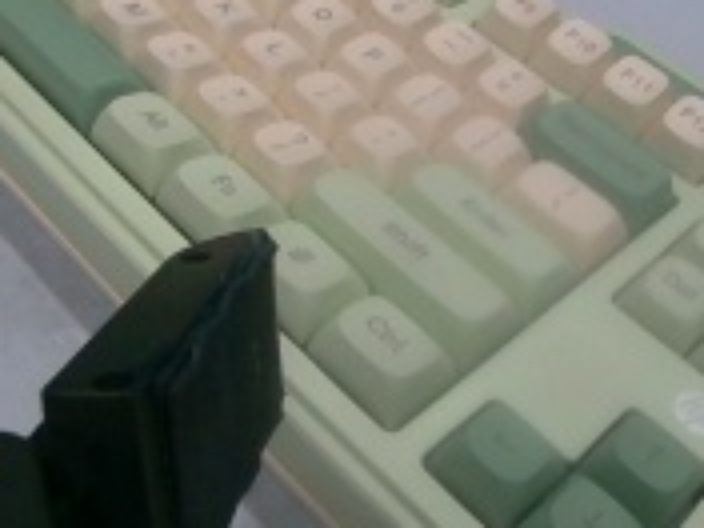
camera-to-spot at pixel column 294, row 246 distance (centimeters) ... 17.0
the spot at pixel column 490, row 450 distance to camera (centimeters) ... 14.4
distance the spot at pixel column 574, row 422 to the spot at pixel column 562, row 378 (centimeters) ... 1.0
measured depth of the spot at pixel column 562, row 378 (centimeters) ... 16.3
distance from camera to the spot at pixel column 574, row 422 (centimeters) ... 15.7
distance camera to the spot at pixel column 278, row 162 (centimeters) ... 18.4
